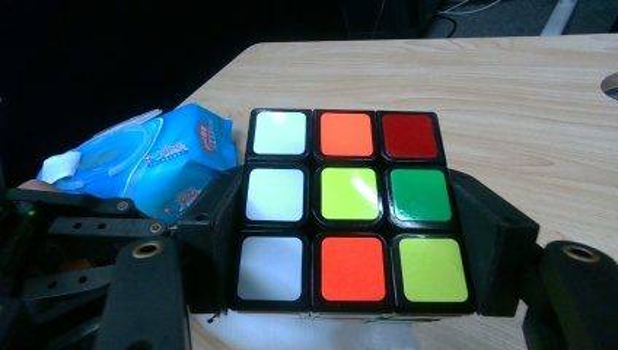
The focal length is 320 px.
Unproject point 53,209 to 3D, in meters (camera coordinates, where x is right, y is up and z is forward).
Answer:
(-0.114, -0.016, 0.140)

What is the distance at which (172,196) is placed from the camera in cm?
29.8

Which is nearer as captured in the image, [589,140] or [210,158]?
[589,140]

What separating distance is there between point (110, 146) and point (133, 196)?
7.8cm

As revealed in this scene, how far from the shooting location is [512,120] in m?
0.27

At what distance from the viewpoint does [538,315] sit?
64mm

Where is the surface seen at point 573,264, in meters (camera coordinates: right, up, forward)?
(0.051, -0.017, 0.060)

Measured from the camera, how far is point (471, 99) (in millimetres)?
308

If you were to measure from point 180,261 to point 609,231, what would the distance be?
243 mm

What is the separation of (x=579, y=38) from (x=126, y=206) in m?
0.42

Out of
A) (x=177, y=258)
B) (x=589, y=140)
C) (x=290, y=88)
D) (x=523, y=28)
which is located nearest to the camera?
(x=177, y=258)

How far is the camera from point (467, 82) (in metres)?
0.33

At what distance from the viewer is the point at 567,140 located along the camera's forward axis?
0.24m

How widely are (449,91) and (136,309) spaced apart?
345mm

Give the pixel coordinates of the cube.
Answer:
(349, 134)

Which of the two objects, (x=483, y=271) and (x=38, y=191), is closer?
(x=483, y=271)

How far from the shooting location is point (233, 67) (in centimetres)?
56.8

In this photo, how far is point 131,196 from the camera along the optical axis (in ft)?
0.95
